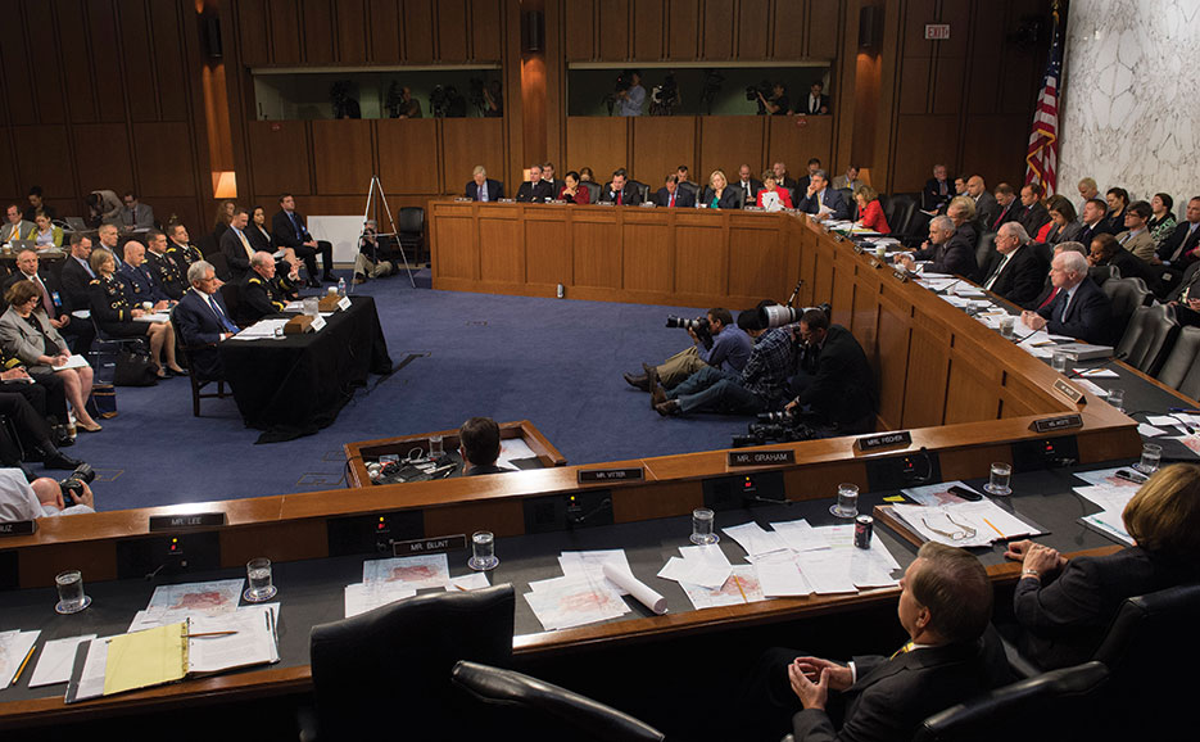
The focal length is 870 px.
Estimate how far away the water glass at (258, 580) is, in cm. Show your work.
Edge pixels: (260, 557), (260, 603)
Actual size ≈ 14.0 cm
Size in pixels = 603 - 557 = 46 px
Depth = focal length × actual size / size in pixels = 870 × 14.0 / 46 = 264.8 cm
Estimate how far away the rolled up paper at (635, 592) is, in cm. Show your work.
Edge pixels: (604, 565), (667, 611)
Actual size ≈ 23.7 cm
Size in pixels = √((667 - 604)² + (611 - 565)²) = 78 px
Depth = focal length × actual size / size in pixels = 870 × 23.7 / 78 = 264.3 cm
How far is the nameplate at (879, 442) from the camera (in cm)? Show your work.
Edge pixels: (854, 445), (912, 438)
Actual size ≈ 22.7 cm
Size in pixels = √((912 - 854)² + (445 - 438)²) = 58 px
Depth = focal length × actual size / size in pixels = 870 × 22.7 / 58 = 340.5 cm
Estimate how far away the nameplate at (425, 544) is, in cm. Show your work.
Edge pixels: (391, 550), (468, 541)
Actual size ≈ 25.8 cm
Size in pixels = √((468 - 391)² + (550 - 541)²) = 78 px
Depth = focal length × actual size / size in pixels = 870 × 25.8 / 78 = 287.8 cm
